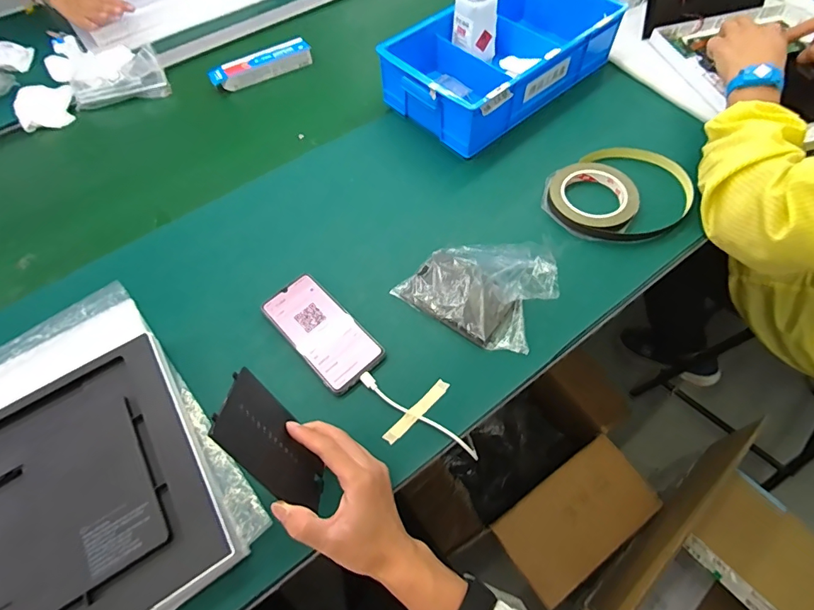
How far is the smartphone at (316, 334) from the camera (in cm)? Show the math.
Edge pixels: (279, 291), (358, 381)
True span parallel to the image plane ≈ 13.9 cm
Span in the image = √((358 - 279)² + (381 - 291)²) = 120 px
Focal length ≈ 430 px
Depth = focal length × true span / span in the image = 430 × 13.9 / 120 = 49.8 cm
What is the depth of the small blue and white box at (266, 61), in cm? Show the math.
Edge pixels: (212, 84), (310, 48)
True span parallel to the image plane ≈ 18.7 cm
Span in the image = √((310 - 212)² + (84 - 48)²) = 104 px
Depth = focal length × true span / span in the image = 430 × 18.7 / 104 = 77.3 cm
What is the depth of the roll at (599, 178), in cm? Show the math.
Edge pixels: (545, 200), (640, 200)
True span parallel to the image plane ≈ 12.5 cm
Span in the image = 640 - 545 = 95 px
Depth = focal length × true span / span in the image = 430 × 12.5 / 95 = 56.6 cm
